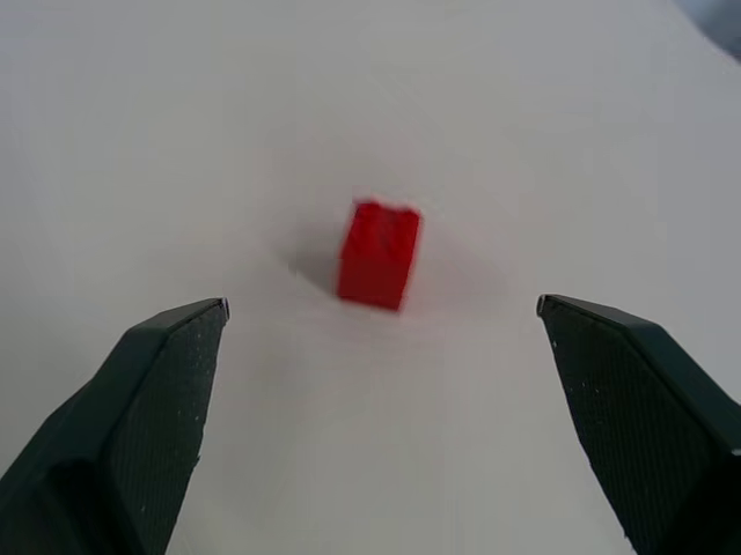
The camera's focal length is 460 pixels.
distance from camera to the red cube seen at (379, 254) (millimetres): 181
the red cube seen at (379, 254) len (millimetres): 44
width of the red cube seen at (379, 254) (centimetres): 2.9
